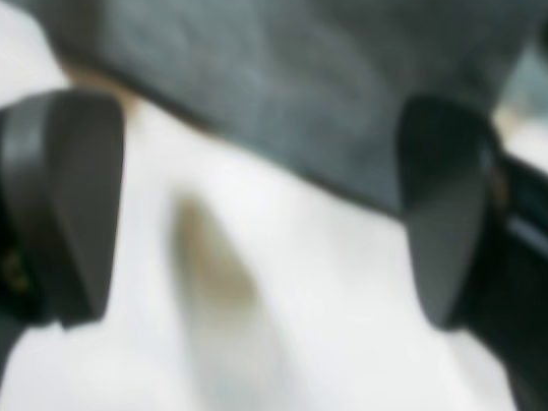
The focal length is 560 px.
**Question:** Is the spot at x=172, y=231 less than 8 cm from the camera? (yes/no)
**Answer:** no

**Question:** Let me know the depth of the spot at x=532, y=236. (Unit: centimetres) A rough figure will do.
**Answer:** ~7 cm

**Question:** From this vantage point, how far off is the spot at x=473, y=30 (centimetres)? A rough figure will do.
**Answer:** ~11 cm

**Question:** How much distance separates the camera from the spot at x=115, y=56 (centimetres)? A rough figure will do.
**Answer:** ~13 cm

**Question:** Tell me the distance from the viewpoint to the spot at x=354, y=336. (Unit: centimetres) A rough figure will do.
**Answer:** ~13 cm

**Question:** Say the depth of the spot at x=363, y=241. (Unit: centimetres) A rough figure will do.
**Answer:** ~13 cm

